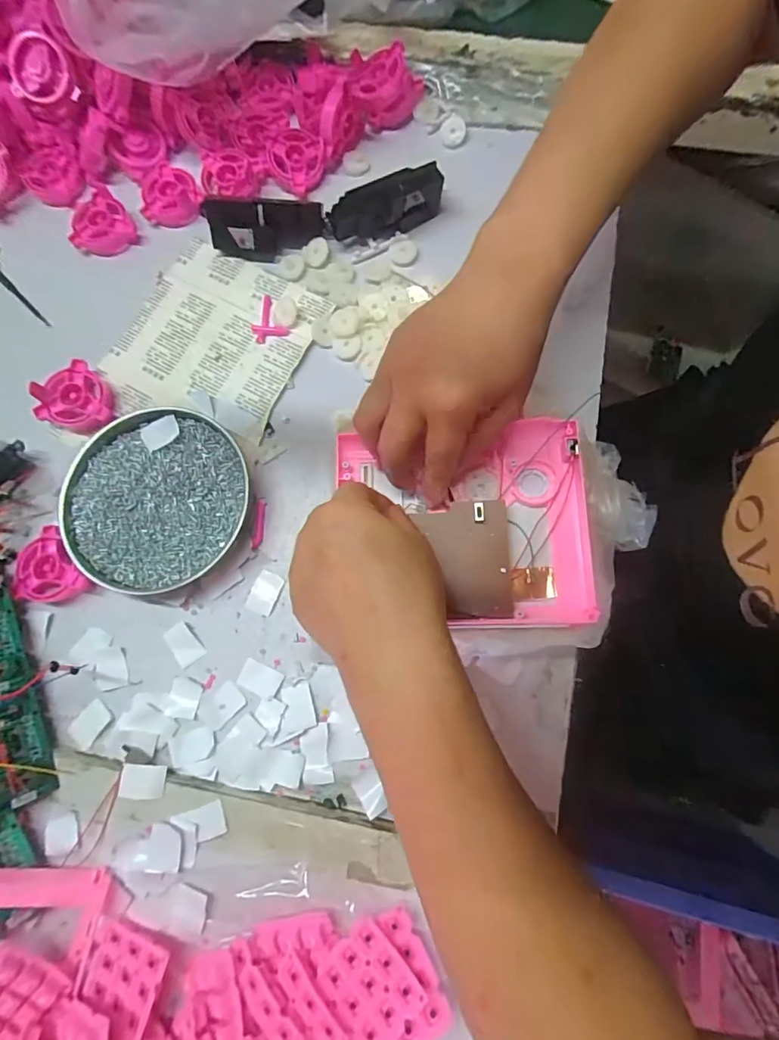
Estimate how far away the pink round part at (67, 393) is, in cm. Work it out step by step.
Edges: (37, 419), (107, 382)
Actual size ≈ 6.2 cm
Size in the image = √((107 - 37)² + (419 - 382)²) = 79 px
Focal length ≈ 480 px
Depth = focal length × actual size / size in the image = 480 × 6.2 / 79 = 37.7 cm
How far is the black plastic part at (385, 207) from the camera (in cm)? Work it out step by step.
Edges: (328, 230), (443, 186)
Actual size ≈ 10.1 cm
Size in the image = √((443 - 328)² + (230 - 186)²) = 123 px
Depth = focal length × actual size / size in the image = 480 × 10.1 / 123 = 39.4 cm
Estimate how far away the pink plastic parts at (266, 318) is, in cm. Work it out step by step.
Edges: (263, 296), (287, 336)
Actual size ≈ 3.8 cm
Size in the image = √((287 - 263)² + (336 - 296)²) = 47 px
Depth = focal length × actual size / size in the image = 480 × 3.8 / 47 = 38.8 cm
